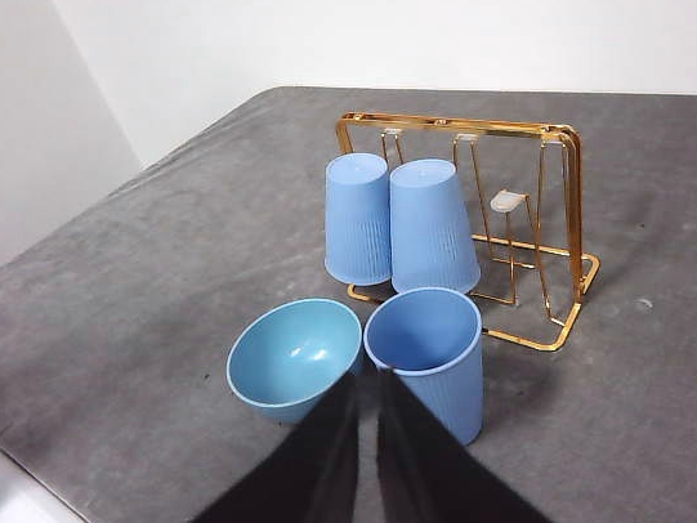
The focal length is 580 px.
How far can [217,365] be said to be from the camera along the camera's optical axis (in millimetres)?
588

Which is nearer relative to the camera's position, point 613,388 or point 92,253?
point 613,388

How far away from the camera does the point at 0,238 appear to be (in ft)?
4.91

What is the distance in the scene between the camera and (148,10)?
1.28 meters

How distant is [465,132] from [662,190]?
27.3cm

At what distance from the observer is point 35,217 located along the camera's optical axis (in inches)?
61.11

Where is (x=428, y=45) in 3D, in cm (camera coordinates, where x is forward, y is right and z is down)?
(92.5, 12.8, -34.7)

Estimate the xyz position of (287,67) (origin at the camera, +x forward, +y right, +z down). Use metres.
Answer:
(1.141, -0.119, -0.382)

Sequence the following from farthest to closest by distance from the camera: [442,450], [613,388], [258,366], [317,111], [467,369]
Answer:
[317,111]
[258,366]
[613,388]
[467,369]
[442,450]

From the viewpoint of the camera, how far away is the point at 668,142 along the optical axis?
668 mm

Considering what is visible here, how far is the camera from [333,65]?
106.8 centimetres

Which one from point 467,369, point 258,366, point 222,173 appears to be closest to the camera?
point 467,369

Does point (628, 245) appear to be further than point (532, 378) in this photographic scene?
Yes

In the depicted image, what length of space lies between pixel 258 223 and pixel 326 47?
44.0 centimetres

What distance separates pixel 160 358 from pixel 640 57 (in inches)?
27.55

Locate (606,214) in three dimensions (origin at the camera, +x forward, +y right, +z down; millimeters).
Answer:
(602, 270, -49)

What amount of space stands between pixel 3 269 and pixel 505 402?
2.477 feet

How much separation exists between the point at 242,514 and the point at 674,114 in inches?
31.12

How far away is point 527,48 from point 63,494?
0.78m

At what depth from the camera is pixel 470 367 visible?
38.5cm

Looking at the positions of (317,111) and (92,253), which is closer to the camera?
(92,253)

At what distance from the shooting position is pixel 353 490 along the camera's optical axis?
111 millimetres

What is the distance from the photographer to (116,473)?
51.5 centimetres
